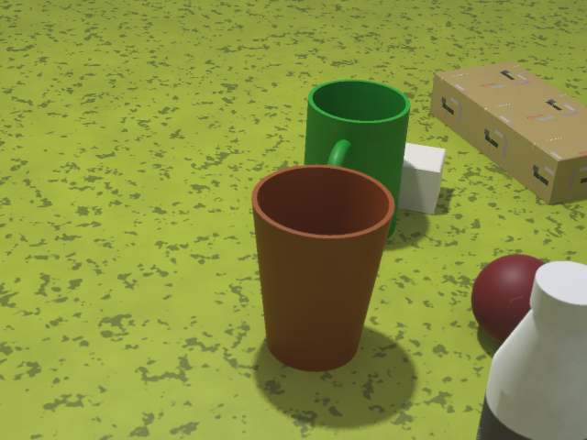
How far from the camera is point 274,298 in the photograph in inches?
21.67

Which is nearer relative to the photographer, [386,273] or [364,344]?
[364,344]

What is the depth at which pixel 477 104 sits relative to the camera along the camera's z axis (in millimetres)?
815

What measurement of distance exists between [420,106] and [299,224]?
0.35m

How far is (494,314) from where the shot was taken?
1.890ft

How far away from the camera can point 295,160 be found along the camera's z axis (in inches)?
31.31

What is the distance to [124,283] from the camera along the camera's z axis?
0.64 metres

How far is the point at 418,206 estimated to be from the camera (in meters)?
0.73

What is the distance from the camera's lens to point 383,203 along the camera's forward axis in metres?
0.55

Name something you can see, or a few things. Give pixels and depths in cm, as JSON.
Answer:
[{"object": "cup", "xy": [318, 268], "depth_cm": 52.2}]

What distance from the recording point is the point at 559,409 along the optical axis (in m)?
0.39

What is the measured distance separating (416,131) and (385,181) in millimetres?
197

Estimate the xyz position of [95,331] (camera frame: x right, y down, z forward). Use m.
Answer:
(-0.122, 0.069, 0.595)

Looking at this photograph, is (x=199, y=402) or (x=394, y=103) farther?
(x=394, y=103)

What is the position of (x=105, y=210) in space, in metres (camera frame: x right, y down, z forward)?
(-0.140, -0.007, 0.715)

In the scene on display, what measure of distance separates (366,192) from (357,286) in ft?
0.20

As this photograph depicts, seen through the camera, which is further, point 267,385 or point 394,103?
point 394,103

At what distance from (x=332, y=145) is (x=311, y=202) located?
8.0 centimetres
